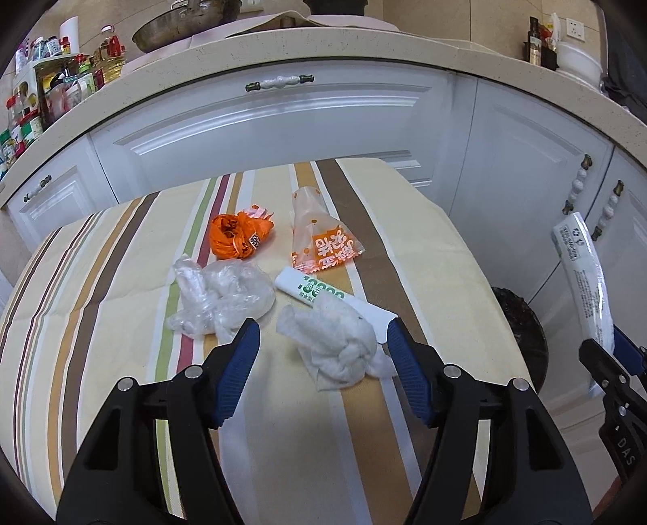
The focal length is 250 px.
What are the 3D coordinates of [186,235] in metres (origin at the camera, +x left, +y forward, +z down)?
(0.152, 0.244, -0.028)

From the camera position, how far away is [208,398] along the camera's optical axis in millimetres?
67

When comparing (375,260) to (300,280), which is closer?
(300,280)

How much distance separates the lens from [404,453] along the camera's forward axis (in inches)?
3.99

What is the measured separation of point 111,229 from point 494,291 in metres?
0.71

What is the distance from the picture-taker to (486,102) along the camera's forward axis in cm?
38.0

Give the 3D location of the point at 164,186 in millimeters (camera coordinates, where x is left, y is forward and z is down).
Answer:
(329, 420, -154)

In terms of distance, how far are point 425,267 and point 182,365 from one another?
201 mm

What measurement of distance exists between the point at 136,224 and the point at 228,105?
25.9 cm

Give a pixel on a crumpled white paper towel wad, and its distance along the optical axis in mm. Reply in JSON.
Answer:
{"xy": [336, 347], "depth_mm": 121}

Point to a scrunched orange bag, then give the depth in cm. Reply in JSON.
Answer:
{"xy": [235, 236], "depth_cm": 19.7}

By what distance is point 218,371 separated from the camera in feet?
0.26

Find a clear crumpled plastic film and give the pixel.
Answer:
(223, 295)

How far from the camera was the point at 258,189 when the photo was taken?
30.0cm

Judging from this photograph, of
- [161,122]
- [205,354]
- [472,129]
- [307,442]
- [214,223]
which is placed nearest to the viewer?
[307,442]

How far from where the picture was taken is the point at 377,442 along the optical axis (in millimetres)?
108

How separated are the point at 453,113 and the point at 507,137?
0.17m

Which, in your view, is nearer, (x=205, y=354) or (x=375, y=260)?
(x=205, y=354)

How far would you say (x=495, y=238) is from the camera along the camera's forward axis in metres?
0.49

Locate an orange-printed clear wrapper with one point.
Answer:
(320, 238)

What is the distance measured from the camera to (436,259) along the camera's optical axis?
0.658 ft
